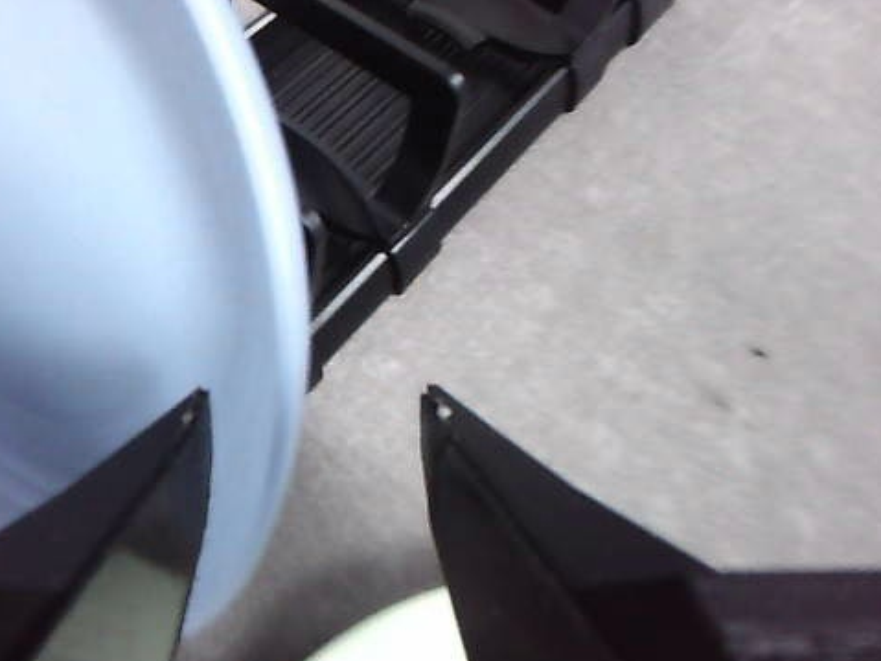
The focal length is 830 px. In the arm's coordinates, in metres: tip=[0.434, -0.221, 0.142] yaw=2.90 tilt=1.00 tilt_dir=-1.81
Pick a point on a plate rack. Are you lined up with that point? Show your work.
Plate rack: pixel (451, 83)
Spot straight below the gripper: (317, 416)
Gap right in the image ≈ 0.038 m
Gap up in the image ≈ 0.119 m
Image right, in the arm's axes = (cos(yaw), sin(yaw)) = (cos(2.90), sin(2.90)) = (-0.971, 0.239)
Image up, in the arm's axes = (-sin(yaw), cos(yaw)) = (-0.239, -0.971)
Move = gap right · image right + gap up · image up = 0.038 · (-0.971, 0.239) + 0.119 · (-0.239, -0.971) = (-0.065, -0.106) m
Goal = tip + move = (0.434, -0.221) + (-0.065, -0.106) = (0.369, -0.327) m
Length of the move = √((-0.065)² + (-0.106)²) = 0.124 m
Lined up (within 0.02 m)? 0.124 ≥ 0.02, so no
